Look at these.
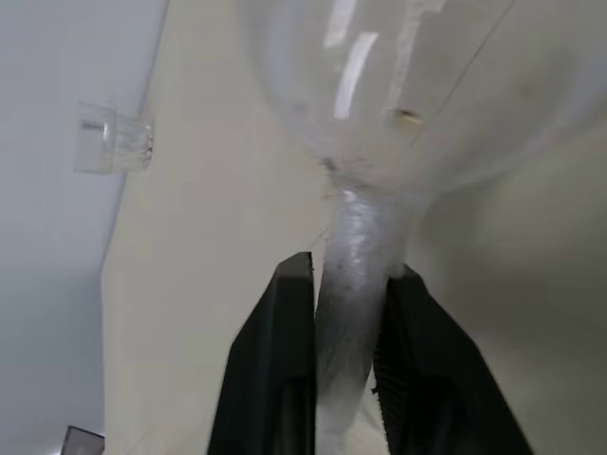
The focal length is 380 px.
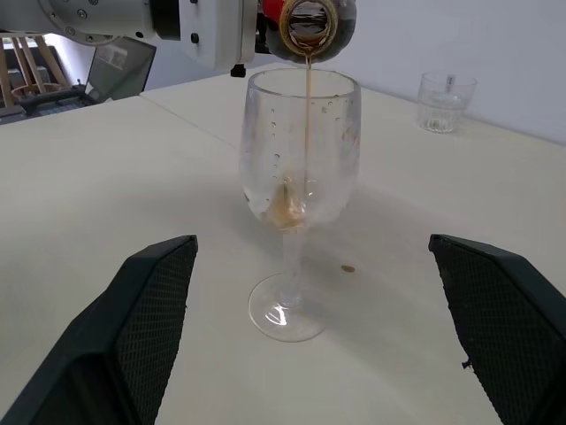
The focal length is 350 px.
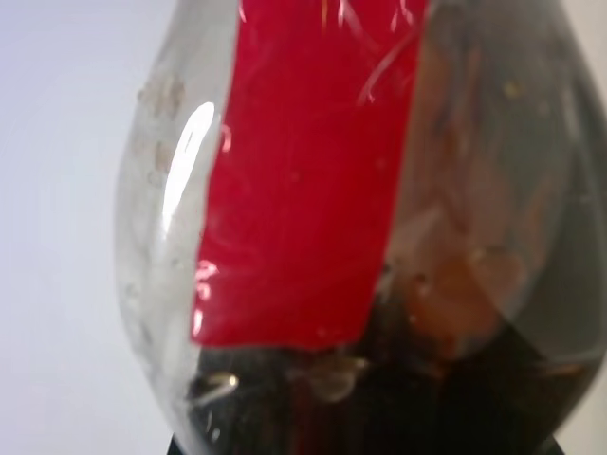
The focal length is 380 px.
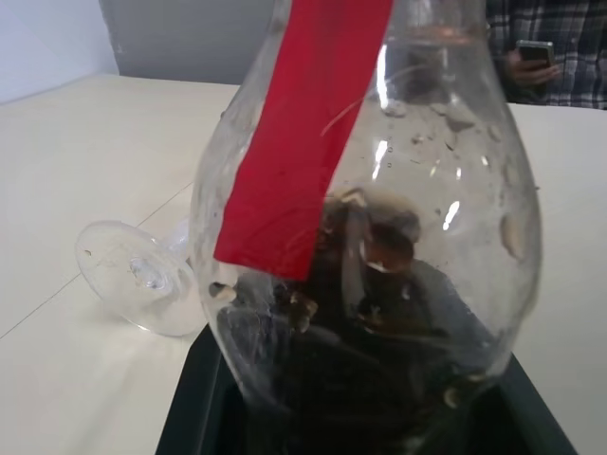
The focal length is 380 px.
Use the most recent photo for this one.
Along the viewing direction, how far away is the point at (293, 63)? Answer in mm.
107 mm

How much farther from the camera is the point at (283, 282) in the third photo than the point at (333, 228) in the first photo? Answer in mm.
33 mm

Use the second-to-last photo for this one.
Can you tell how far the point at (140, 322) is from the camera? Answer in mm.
210 mm

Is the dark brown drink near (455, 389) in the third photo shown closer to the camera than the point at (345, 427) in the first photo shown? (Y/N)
Y

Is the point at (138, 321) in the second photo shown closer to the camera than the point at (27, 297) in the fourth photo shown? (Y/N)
Y

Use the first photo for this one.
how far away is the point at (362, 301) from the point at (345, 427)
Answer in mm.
34 mm

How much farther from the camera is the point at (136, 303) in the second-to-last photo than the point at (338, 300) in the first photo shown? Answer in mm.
119 mm

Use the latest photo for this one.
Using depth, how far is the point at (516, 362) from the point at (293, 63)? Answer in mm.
94 mm

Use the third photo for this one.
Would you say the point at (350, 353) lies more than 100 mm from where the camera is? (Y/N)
N

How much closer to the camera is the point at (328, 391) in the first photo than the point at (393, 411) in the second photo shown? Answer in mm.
147 mm

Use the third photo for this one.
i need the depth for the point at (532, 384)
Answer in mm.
63 mm

